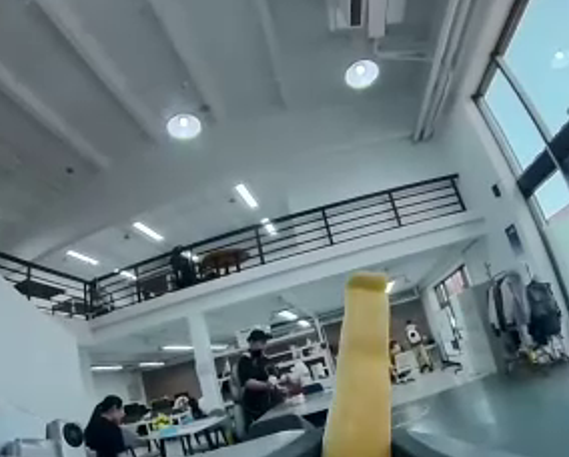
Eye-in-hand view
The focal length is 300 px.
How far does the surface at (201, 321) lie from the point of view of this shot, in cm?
About 495.7 centimeters from the camera.
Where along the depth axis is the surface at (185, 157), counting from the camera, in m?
The depth is 6.357 meters.
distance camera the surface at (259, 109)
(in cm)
618.6 centimeters.
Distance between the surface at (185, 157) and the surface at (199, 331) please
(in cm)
Around 351.6 centimeters.
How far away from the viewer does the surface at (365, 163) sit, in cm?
Somewhere near 586.2 centimeters.
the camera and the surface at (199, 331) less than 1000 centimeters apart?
Yes.
